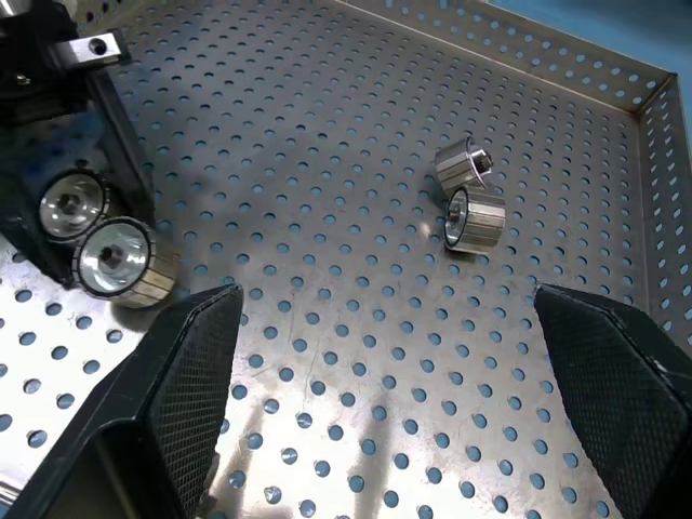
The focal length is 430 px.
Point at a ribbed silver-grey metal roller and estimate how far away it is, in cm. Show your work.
Position in the image: (462, 162)
Edge pixels: (437, 178), (490, 156)
Size in pixels = sqrt((490 - 437)**2 + (178 - 156)**2) = 57 px
True size ~ 3.3 cm
Distance from the camera = focal length * true size / size in pixels = 430 * 3.3 / 57 = 24.9 cm
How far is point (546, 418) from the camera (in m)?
0.205
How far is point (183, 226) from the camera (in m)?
0.222
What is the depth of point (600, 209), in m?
0.292
